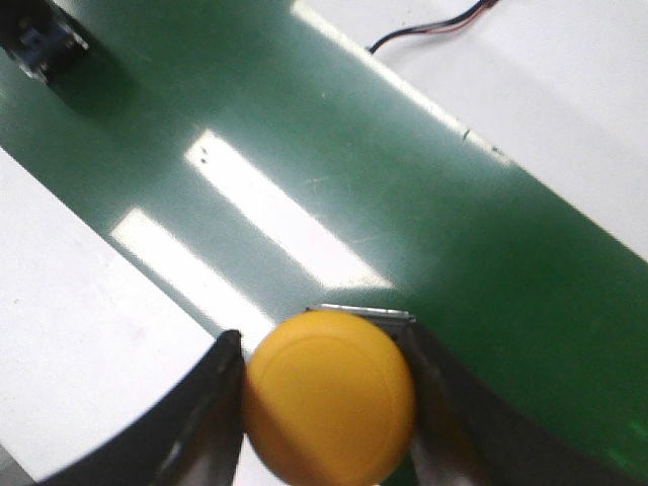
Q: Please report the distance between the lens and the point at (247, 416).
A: 10.1 centimetres.
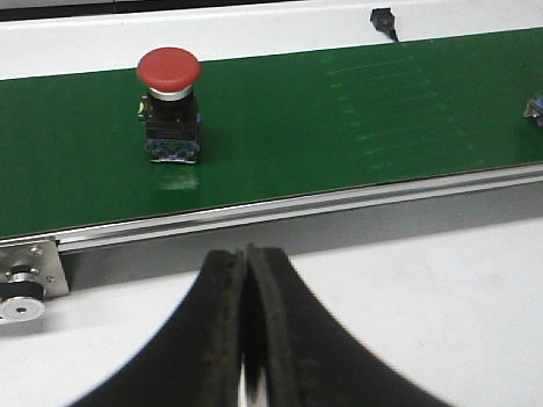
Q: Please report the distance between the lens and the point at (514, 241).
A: 45.4 centimetres.
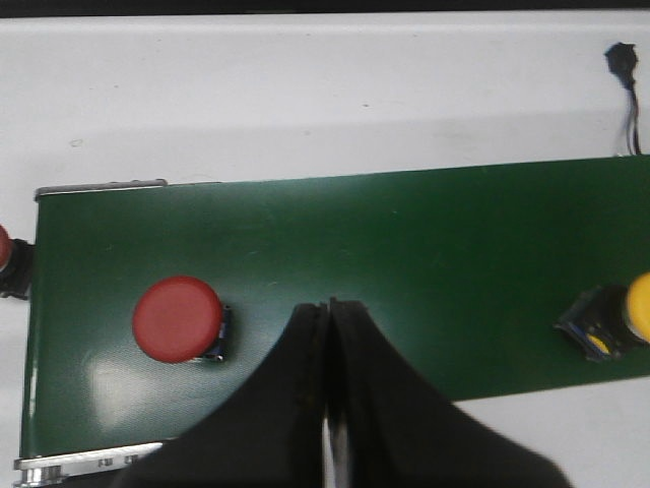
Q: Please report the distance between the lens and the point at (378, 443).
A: 6.6 centimetres.
